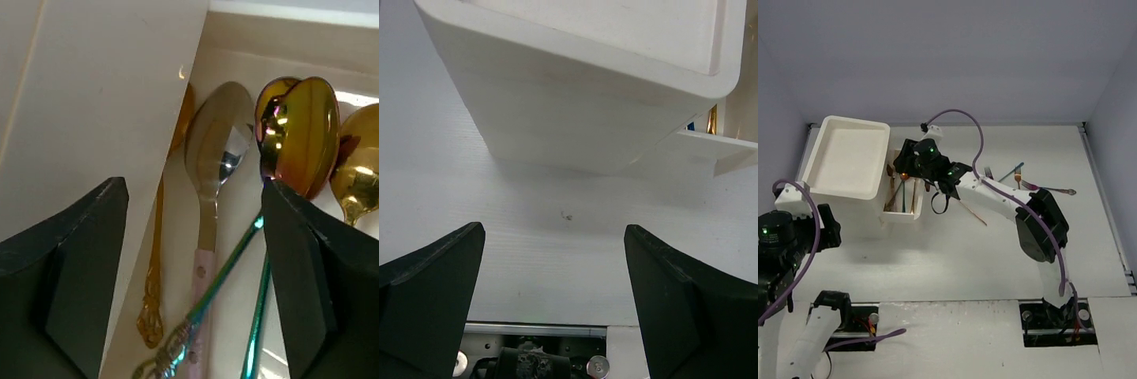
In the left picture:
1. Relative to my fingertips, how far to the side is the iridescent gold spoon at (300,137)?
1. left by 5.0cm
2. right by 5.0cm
2
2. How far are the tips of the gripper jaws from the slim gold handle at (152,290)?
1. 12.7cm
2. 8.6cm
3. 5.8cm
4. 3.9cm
1
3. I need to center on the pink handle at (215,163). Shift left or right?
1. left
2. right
2
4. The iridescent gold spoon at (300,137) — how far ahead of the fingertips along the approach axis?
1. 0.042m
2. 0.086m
1
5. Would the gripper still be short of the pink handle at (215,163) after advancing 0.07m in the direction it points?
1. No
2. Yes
1
